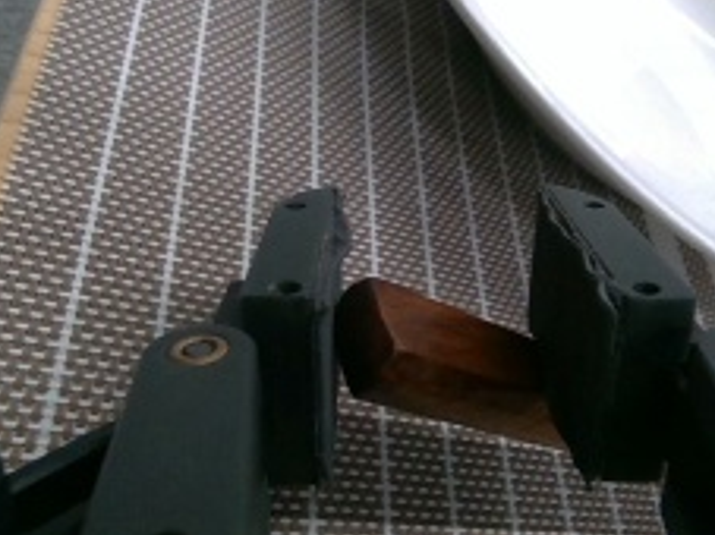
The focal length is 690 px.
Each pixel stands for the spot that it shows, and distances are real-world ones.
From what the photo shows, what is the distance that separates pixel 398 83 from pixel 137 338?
92 millimetres

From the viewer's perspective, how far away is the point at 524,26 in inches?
7.74

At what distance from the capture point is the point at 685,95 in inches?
8.90

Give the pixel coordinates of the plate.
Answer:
(672, 80)

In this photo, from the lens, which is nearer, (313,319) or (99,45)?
(313,319)

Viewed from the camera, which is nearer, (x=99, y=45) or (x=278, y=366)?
(x=278, y=366)

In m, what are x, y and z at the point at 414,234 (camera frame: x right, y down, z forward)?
(0.012, -0.007, 0.141)

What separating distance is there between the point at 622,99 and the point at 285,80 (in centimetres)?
11.4

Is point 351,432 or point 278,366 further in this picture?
point 351,432

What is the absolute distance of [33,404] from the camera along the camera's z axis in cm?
9.2

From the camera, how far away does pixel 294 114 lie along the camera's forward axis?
14.1 cm

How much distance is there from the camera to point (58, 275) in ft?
0.335

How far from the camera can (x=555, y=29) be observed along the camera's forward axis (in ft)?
0.675

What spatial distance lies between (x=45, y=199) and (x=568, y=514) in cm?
10.4

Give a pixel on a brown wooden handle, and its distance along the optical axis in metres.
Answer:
[442, 363], 0.089 metres

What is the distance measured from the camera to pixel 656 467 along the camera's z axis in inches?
3.18

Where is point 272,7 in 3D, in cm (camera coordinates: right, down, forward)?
(-1.9, -5.9, 15.5)

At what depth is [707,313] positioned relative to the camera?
0.179 meters
